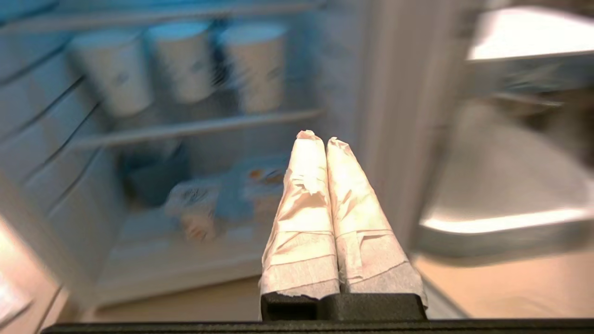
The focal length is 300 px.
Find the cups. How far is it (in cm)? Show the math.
Location: (253, 65)
Edge pixels: (254, 23), (254, 112)
Span in the image = 112 - 23 = 89 px
Real span ~ 10.6 cm
Depth = focal length * real span / span in the image = 300 * 10.6 / 89 = 35.7 cm
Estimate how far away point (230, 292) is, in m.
0.40
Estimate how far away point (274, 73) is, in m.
0.37
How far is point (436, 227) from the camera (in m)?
0.42
